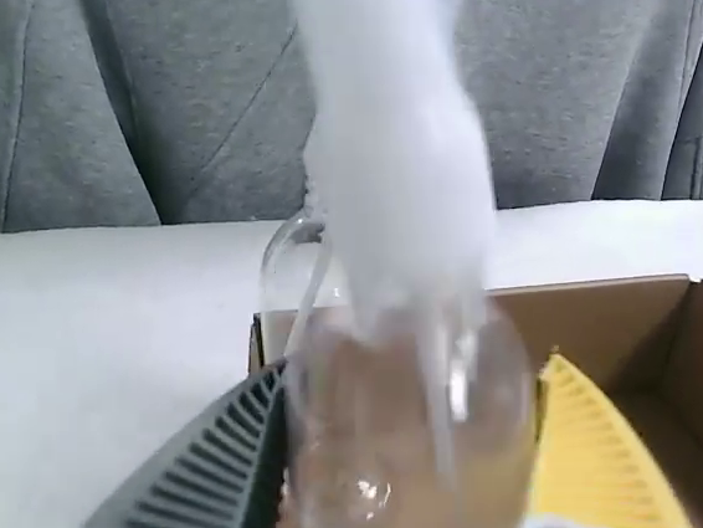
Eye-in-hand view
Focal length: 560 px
which nearer the point at 666,472 or the point at 85,167 ... The point at 666,472
camera range to the point at 642,213 ... 365 mm
measured depth of the box near 653,314 ... 196 mm
camera-nearest of the point at 671,390 and the point at 558,247 ... The point at 671,390
